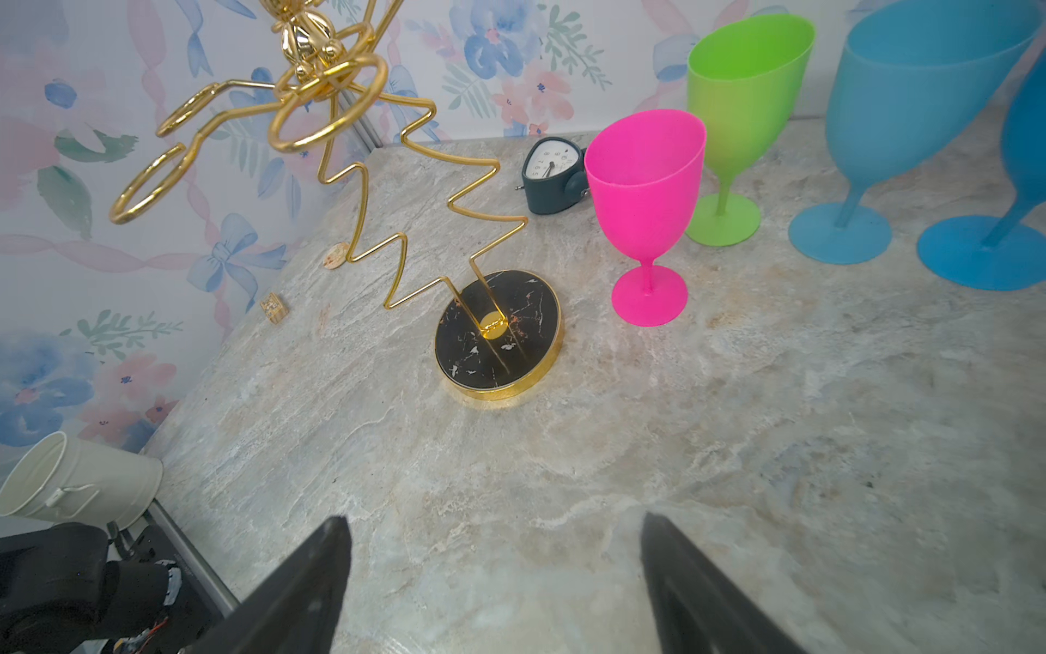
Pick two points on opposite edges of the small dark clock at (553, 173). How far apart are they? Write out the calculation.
Real size ≈ 10.2 cm
Endpoints: (549, 136), (558, 213)
Size in the image = sqrt((558 - 549)^2 + (213 - 136)^2) = 78 px
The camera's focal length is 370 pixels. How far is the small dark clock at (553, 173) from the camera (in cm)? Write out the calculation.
Depth = focal length * real size / size in the image = 370 * 10.2 / 78 = 48.4 cm
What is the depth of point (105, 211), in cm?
52.8
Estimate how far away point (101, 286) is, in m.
0.54
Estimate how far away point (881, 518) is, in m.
0.24
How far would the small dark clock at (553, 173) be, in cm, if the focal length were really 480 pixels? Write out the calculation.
Depth = focal length * real size / size in the image = 480 * 10.2 / 78 = 62.8 cm
